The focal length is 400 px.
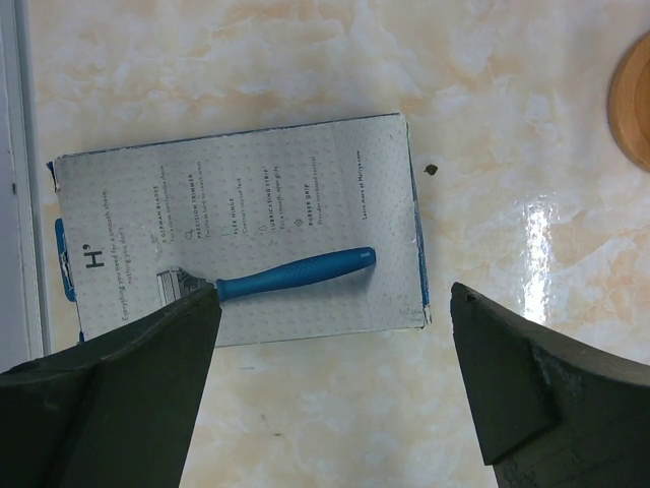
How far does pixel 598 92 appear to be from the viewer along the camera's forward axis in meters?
0.225

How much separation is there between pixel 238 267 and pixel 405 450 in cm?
16.0

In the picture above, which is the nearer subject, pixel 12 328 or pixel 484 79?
pixel 484 79

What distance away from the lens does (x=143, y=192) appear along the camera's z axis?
20.8 centimetres

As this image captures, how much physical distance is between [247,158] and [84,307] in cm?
12.2

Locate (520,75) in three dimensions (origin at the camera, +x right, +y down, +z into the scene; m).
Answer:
(0.110, -0.097, 0.226)

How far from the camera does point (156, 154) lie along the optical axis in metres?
0.206

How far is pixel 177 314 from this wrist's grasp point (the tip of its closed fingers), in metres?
0.057

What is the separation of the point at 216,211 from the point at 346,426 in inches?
6.17

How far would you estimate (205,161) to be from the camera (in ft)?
0.673

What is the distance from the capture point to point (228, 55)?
9.10 inches

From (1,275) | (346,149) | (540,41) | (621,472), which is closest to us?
(621,472)

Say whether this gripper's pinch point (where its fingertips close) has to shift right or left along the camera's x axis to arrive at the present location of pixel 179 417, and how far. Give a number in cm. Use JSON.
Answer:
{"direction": "left", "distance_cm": 4.4}

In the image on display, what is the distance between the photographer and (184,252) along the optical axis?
0.211 m

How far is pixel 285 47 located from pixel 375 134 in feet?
0.268

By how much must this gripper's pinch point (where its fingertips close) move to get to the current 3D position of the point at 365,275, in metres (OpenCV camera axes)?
(0.017, -0.003, 0.059)

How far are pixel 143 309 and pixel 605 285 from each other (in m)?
0.269

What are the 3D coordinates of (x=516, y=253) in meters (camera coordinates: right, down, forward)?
(0.112, 0.005, 0.237)

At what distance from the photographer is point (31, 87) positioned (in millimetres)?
239

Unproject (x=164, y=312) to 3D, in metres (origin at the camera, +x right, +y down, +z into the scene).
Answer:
(-0.048, 0.019, 0.113)

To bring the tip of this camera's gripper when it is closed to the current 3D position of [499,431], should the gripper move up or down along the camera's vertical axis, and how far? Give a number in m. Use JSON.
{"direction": "down", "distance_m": 0.030}

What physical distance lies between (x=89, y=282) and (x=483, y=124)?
239 mm

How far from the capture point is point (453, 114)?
0.230m

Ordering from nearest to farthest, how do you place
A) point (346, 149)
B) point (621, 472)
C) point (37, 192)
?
point (621, 472) < point (346, 149) < point (37, 192)

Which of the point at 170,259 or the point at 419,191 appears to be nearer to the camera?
the point at 170,259

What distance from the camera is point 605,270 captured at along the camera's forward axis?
236mm

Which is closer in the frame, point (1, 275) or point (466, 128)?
point (466, 128)
